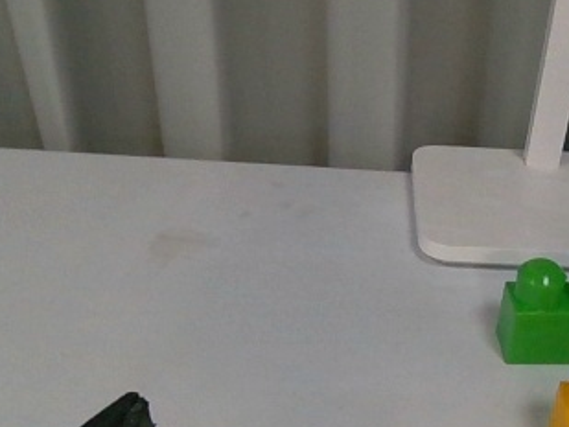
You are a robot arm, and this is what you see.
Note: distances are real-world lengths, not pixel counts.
As the crow flies, pixel column 253, row 229 to pixel column 428, row 273 is 14 cm.
From where the picture was taken, pixel column 544, row 357 is about 40 cm away.
The real-world distance between pixel column 544, row 357 and pixel column 514, row 164 is approximately 24 cm.
